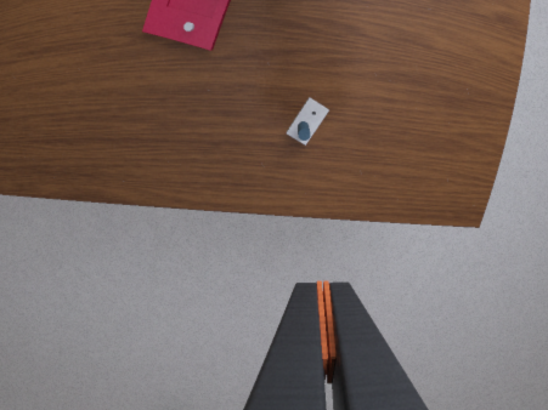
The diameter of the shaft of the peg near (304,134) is 1.7 centimetres.
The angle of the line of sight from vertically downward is 27 deg.
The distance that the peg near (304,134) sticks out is 4.5 centimetres.
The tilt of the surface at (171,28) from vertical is 90 deg.
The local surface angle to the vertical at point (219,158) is 90 deg.
